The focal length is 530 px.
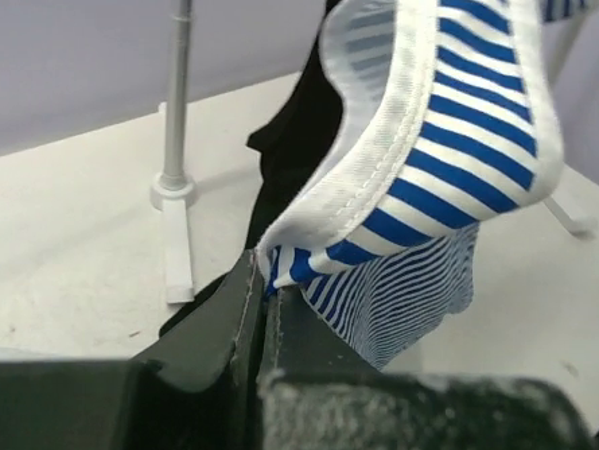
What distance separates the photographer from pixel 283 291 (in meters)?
0.111

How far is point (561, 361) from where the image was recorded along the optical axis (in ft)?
1.958

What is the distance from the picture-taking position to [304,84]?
0.523 meters

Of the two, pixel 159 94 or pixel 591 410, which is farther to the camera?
pixel 159 94

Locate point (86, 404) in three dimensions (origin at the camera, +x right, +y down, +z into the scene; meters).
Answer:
(-0.013, 0.011, 0.032)

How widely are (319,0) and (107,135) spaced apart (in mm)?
452

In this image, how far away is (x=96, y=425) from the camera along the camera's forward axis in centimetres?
3.2

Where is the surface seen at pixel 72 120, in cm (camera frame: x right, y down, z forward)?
(-34.7, -15.9, 79.1)

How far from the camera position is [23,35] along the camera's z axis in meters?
0.665

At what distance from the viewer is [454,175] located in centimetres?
10.3

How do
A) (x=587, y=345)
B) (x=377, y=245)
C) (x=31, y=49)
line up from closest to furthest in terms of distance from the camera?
(x=377, y=245), (x=587, y=345), (x=31, y=49)

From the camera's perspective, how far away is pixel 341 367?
0.075 m

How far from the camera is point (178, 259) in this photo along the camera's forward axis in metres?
0.624

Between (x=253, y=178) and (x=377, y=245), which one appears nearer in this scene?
(x=377, y=245)

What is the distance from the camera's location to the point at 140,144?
2.508ft

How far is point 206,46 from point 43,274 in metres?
0.455

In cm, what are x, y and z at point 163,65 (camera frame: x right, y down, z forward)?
(-21.6, -25.4, 82.7)

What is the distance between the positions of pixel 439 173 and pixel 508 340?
0.564 metres

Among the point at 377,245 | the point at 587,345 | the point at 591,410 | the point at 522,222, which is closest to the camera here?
the point at 377,245

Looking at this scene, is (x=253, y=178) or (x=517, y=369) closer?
(x=517, y=369)

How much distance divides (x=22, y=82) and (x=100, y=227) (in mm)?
245

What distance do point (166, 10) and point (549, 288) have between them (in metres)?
0.653

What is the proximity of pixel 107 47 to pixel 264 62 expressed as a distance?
29.9 centimetres
